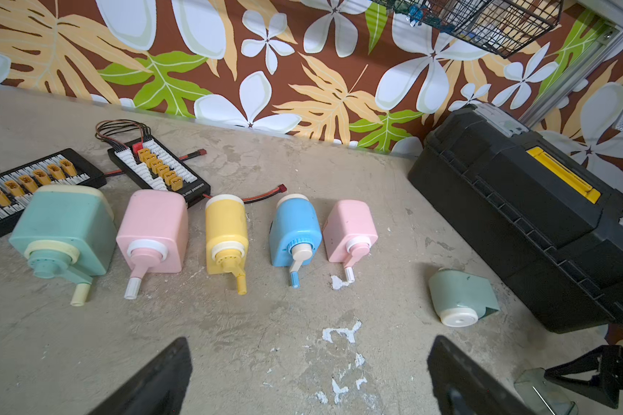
Moving straight along its axis, the tool tip reaches the level of the pink sharpener at (350, 235) after 21.9 centimeters.
For alignment with the pink sharpener at (350, 235), the direction of travel is right.
